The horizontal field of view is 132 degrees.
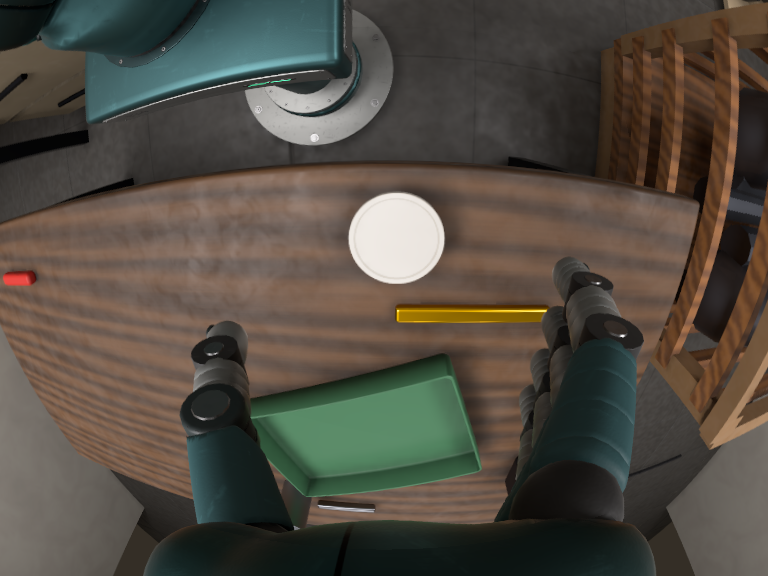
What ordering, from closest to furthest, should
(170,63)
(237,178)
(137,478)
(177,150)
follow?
(170,63), (237,178), (137,478), (177,150)

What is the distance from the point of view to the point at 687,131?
734 millimetres

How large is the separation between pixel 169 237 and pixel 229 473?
408 millimetres

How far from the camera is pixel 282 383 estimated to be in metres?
0.473

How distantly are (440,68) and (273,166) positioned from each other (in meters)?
0.811

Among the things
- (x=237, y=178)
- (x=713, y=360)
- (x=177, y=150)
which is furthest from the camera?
(x=177, y=150)

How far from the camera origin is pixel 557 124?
3.031ft

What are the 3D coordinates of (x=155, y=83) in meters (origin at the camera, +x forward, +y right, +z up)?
(0.233, -0.228, 0.204)

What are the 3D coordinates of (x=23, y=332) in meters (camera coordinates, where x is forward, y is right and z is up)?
(0.493, -0.940, -0.116)

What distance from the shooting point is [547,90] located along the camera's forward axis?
875mm

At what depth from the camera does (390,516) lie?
2.172ft

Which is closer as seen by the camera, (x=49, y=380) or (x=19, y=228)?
(x=19, y=228)

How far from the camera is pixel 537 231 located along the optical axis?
0.355 metres

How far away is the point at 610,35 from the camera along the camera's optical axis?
0.743 metres

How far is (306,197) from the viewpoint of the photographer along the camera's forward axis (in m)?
0.350

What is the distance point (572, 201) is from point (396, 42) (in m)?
0.854

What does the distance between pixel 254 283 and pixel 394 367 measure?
214mm

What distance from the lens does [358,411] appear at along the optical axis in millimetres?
486

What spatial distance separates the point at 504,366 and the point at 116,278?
60.6 centimetres

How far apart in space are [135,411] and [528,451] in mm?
771

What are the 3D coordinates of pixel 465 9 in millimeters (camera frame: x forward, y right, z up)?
(774, 258, 883)

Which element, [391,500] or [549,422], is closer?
[549,422]

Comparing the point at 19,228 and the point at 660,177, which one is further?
the point at 660,177
